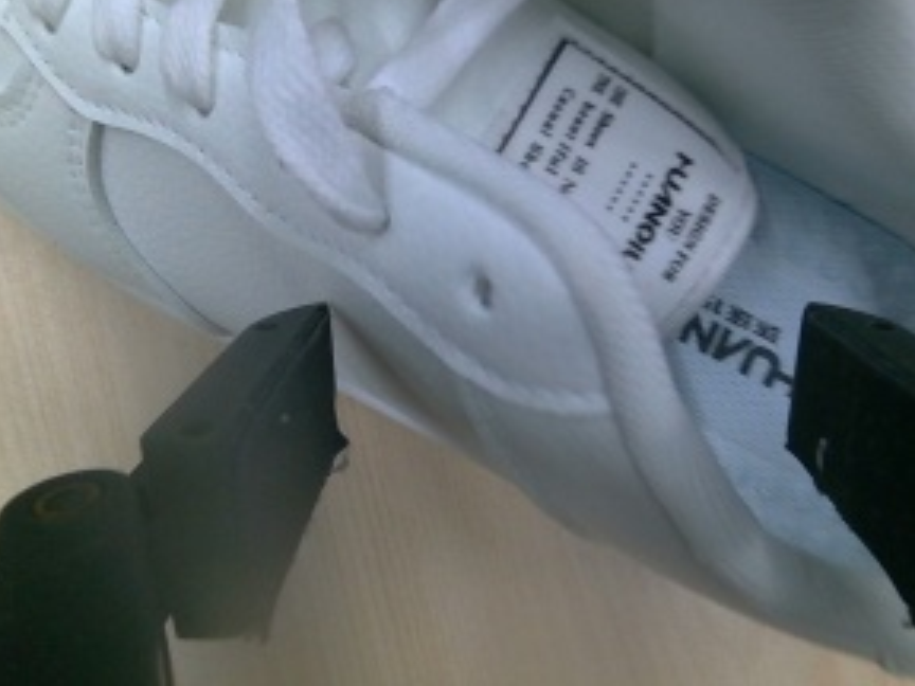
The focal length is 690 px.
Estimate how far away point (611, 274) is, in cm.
9.6
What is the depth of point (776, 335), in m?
0.130
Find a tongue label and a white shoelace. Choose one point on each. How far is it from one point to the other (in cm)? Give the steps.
Tongue label: at (602, 138), depth ≈ 11.8 cm
White shoelace: at (306, 106), depth ≈ 10.2 cm
Gap across the image ≈ 4.6 cm
Depth gap = 11.8 - 10.2 = 1.6 cm
Total distance = √(gap across the image² + depth gap²) = √(4.6² + 1.6²) = 4.9 cm
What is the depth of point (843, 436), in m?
0.088
